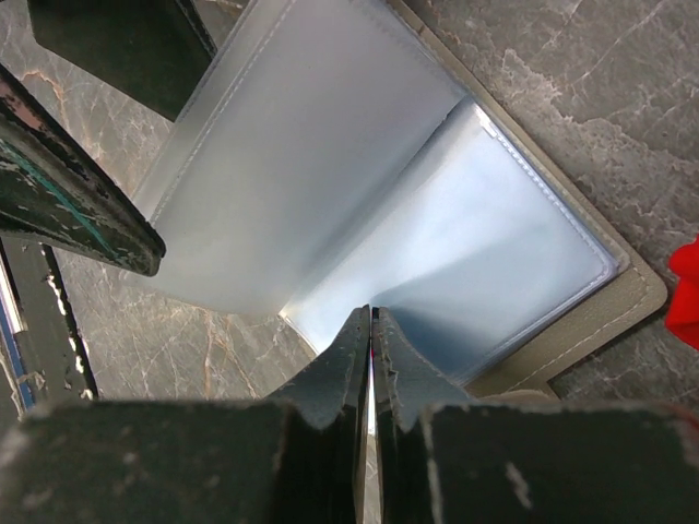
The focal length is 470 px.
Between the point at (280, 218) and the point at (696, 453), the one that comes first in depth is the point at (696, 453).
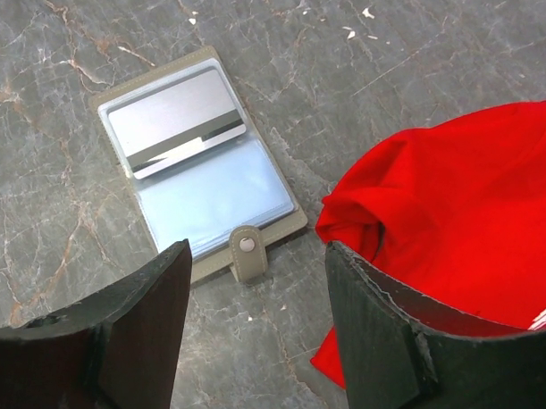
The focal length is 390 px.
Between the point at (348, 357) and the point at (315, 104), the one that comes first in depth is the point at (348, 357).
